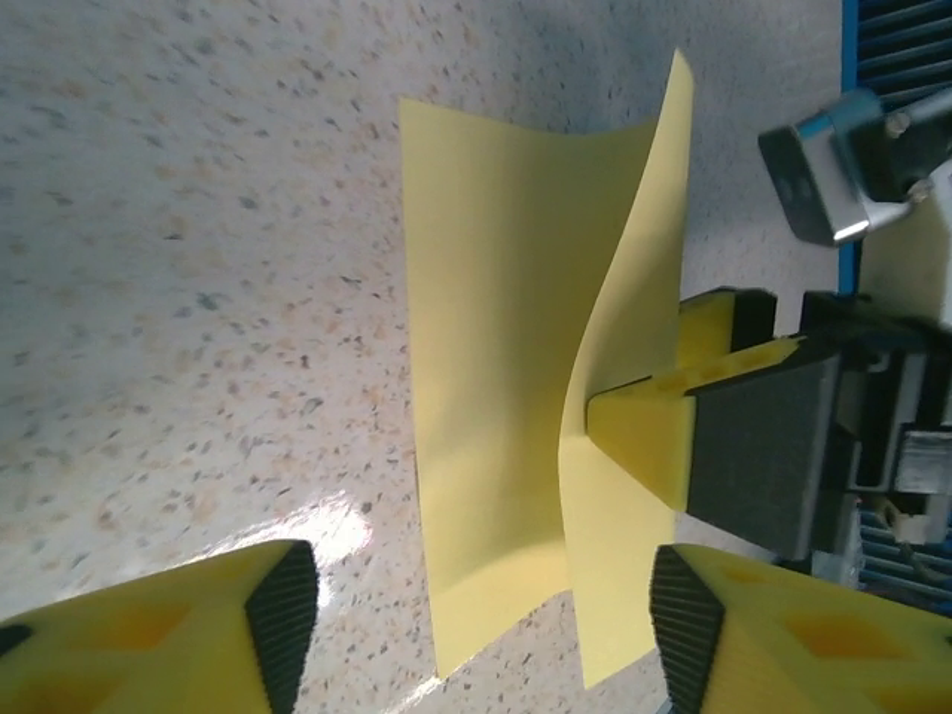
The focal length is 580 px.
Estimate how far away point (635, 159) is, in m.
0.263
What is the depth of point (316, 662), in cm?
16.2
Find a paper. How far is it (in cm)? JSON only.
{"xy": [543, 237], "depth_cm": 22.3}
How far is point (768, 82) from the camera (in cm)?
38.8
